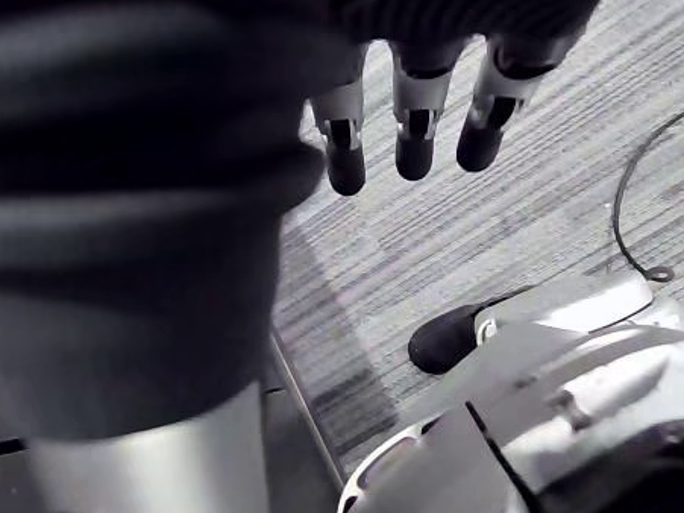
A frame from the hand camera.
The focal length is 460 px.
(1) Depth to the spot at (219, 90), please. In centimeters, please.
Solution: 5.1 cm.
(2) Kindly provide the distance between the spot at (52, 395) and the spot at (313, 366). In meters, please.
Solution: 0.576 m.
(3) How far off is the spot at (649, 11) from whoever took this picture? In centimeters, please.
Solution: 57.0 cm.
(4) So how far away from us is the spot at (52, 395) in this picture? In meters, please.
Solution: 0.063 m.
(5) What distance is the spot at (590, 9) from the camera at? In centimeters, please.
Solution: 8.9 cm.
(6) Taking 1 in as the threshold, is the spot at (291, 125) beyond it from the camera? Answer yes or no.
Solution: Yes.
